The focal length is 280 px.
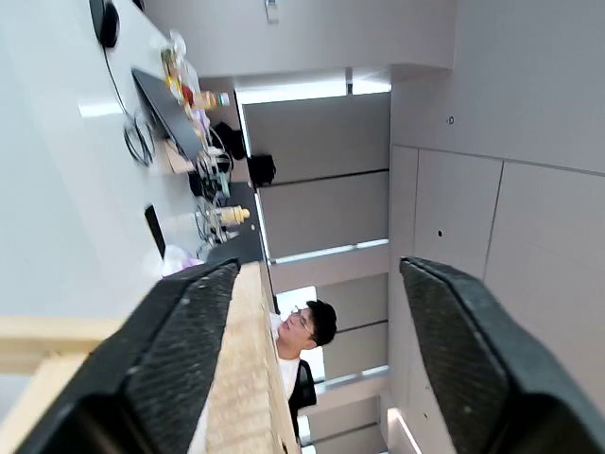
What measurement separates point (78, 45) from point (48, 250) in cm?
36.4

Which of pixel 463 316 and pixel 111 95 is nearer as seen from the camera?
pixel 463 316

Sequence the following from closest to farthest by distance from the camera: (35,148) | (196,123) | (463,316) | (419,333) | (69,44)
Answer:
(463,316), (419,333), (35,148), (69,44), (196,123)

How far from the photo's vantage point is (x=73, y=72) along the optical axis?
432mm

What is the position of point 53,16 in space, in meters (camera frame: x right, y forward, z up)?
(-0.365, 0.391, 0.321)

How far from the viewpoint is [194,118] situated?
3.860ft

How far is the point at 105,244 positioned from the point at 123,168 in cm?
18.9

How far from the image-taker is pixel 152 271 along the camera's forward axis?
608mm

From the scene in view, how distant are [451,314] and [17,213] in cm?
39.9

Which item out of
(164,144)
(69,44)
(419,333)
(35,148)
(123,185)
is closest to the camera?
(419,333)

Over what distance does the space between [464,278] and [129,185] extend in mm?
654

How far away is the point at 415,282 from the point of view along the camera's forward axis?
3.53 inches

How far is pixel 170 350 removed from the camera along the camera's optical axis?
61 mm

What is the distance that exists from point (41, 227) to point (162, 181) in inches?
19.32

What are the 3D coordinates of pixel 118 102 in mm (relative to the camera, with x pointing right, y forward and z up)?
(-394, 582, 290)

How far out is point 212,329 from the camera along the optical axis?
8.1 cm

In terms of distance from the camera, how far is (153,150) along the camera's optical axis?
2.449ft

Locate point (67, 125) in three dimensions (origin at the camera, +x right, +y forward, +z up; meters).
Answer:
(-0.341, 0.398, 0.167)

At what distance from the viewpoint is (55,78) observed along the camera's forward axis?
0.382 m

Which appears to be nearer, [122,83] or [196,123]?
[122,83]

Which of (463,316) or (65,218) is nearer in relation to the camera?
(463,316)

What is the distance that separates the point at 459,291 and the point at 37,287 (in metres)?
0.396

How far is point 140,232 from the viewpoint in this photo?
22.92 inches
